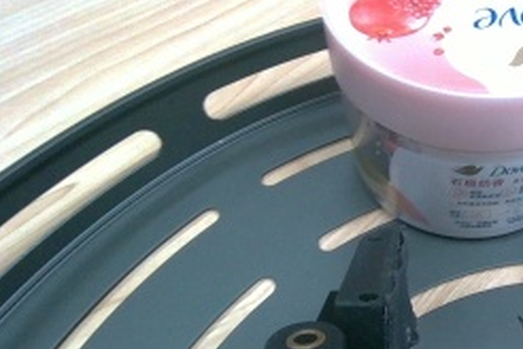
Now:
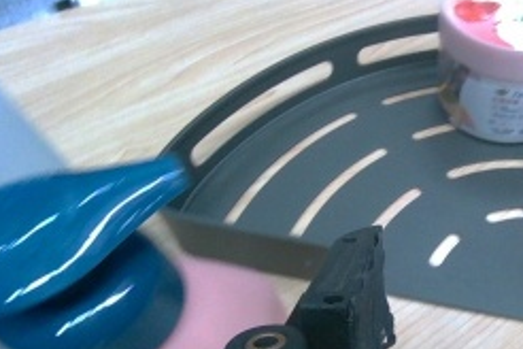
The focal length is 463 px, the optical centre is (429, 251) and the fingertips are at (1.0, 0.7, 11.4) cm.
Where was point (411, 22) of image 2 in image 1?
[286, 37]
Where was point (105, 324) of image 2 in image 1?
out of view
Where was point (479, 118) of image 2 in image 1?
[432, 208]
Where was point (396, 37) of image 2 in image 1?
[267, 66]
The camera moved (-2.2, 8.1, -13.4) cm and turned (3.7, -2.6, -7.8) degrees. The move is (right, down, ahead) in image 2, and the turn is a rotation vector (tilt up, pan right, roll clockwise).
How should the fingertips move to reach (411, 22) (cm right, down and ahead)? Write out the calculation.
Match in image 1: (286, 37)
Lens distortion: small
Corrected for the turn = (286, 37) rotated by (-3.7, 2.6, 7.8) degrees = (339, 59)
Shift in x = 339 - 411 = -72 px
Pixels from centre = 339 - 429 = -90 px
Depth = (focal length * move right - pixels from centre * move ahead) / shift = (463 * (-2.2) - (-90) * (-13.4)) / (-72) = (-1018.6 - 1206) / (-72) = -2224.6 / (-72) = 30.9 cm
Right of the camera = (x - centre x) * depth / focal length = (411 - 429) * 30.9 / 463 = -1.2 cm
Down from the camera = (y - centre y) * depth / focal length = (22 - 251) * 30.9 / 463 = -15.3 cm
Offset = (right, down, depth) - fingertips = (-1.2, -15.3, 30.9) - (1.0, 0.7, 11.4) = (-2.2, -16.0, 19.5) cm
Between the fingers? no
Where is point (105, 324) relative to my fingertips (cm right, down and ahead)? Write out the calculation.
Match in image 1: out of view, so can't triangulate
Depth by eye ≈ 11.0 cm
Right of the camera = (x - centre x) * depth / focal length = (105 - 429) * 11.0 / 463 = -7.7 cm
Down from the camera = (y - centre y) * depth / focal length = (324 - 251) * 11.0 / 463 = 1.7 cm
Offset = (right, down, depth) - fingertips = (-7.7, 1.7, 11.0) - (1.0, 0.7, 11.4) = (-8.7, 1.0, -0.4) cm
Between the fingers? no
